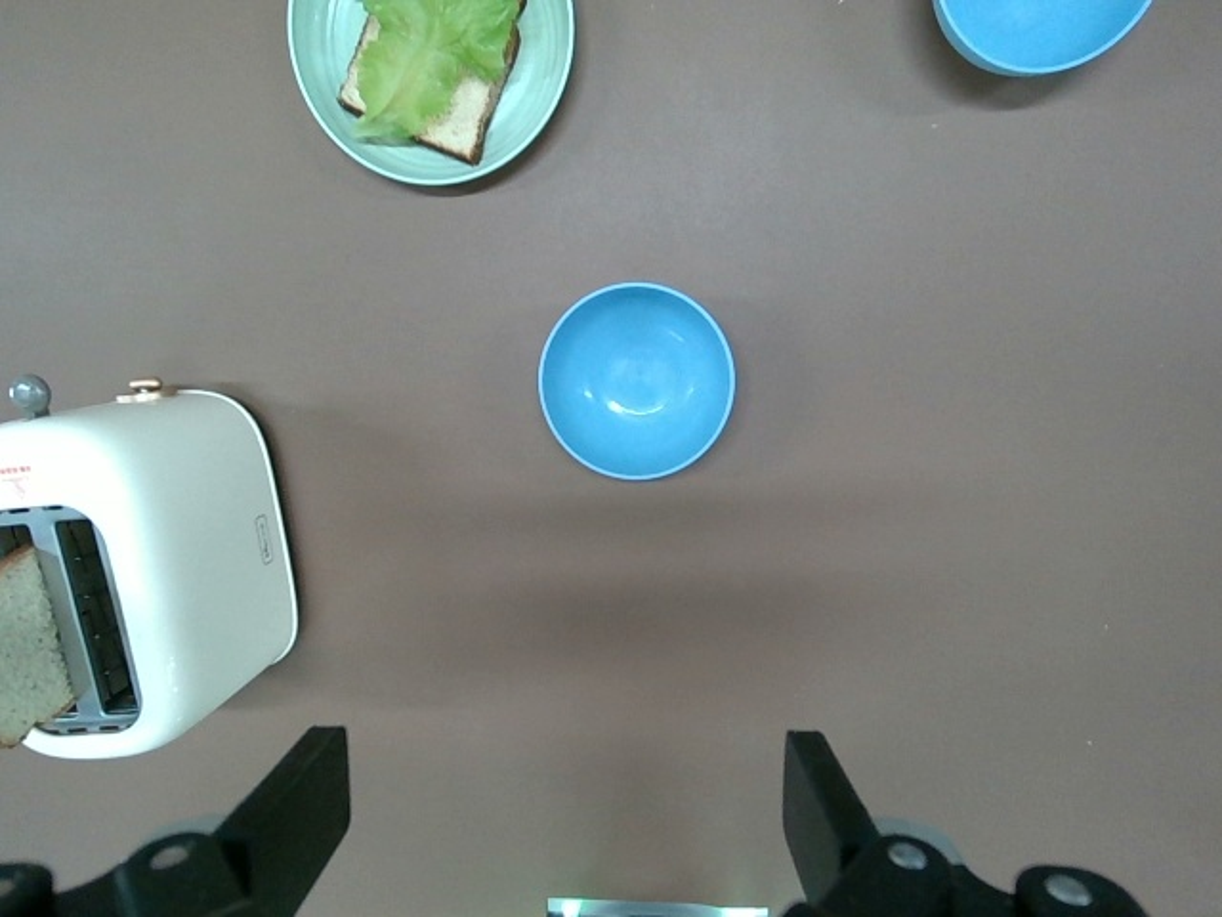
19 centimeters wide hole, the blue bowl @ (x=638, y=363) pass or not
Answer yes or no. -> yes
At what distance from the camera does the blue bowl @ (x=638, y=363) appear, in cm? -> 54.3 centimeters
